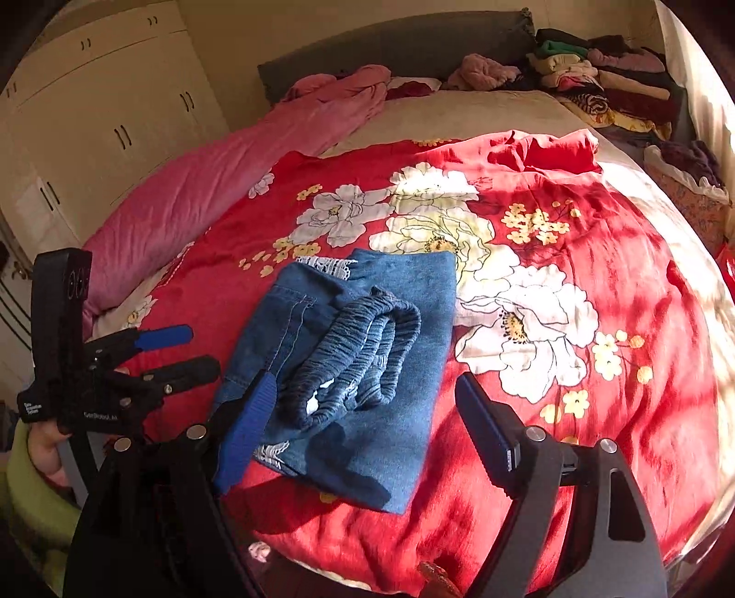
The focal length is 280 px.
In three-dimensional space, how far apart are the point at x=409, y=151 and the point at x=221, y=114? approx. 2802 millimetres
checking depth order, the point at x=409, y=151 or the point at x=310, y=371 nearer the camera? the point at x=310, y=371
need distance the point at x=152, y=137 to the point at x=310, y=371 approx. 2687 millimetres
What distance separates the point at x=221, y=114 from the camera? approx. 2152 millimetres
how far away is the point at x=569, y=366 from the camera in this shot approx. 178 millimetres
